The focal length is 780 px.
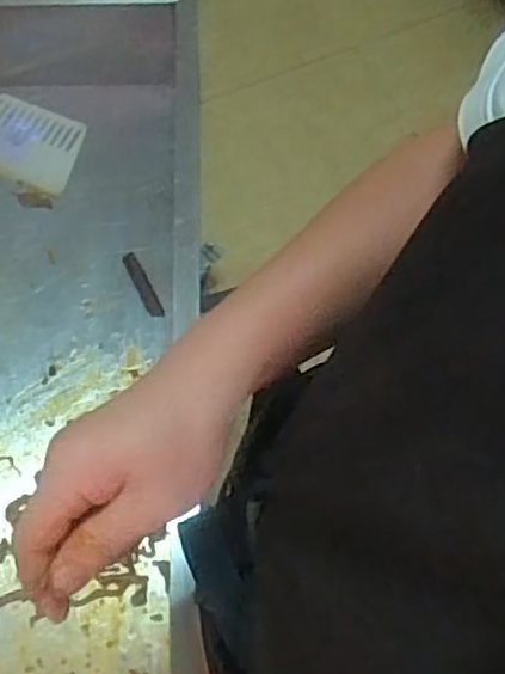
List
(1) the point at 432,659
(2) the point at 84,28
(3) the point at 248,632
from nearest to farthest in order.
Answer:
(1) the point at 432,659
(3) the point at 248,632
(2) the point at 84,28

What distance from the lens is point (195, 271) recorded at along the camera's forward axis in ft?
2.489

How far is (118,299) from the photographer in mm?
894

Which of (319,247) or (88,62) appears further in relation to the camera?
(88,62)

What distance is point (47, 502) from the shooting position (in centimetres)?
34.6

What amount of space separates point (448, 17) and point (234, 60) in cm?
44.0

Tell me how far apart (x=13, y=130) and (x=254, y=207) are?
67.7cm

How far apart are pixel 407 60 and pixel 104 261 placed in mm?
971

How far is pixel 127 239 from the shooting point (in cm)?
92.1

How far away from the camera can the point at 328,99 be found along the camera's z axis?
1597mm

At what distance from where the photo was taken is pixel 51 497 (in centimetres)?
34.5

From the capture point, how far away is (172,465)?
35.2cm

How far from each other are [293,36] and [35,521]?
142.8 centimetres

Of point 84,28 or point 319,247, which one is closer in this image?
point 319,247

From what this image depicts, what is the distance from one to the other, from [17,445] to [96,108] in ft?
1.456

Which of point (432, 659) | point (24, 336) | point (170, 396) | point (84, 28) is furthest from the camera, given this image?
point (84, 28)

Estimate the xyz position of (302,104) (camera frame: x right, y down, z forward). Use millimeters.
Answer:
(100, -479, 1588)

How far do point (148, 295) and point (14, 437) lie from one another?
21.3 centimetres

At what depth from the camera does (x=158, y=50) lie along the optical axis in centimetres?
98.4

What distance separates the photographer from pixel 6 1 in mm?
884

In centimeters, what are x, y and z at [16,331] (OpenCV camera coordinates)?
(-27.0, -0.7, 88.1)

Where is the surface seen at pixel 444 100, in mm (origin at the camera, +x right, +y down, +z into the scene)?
(404, -501, 1649)

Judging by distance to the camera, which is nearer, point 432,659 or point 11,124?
point 432,659
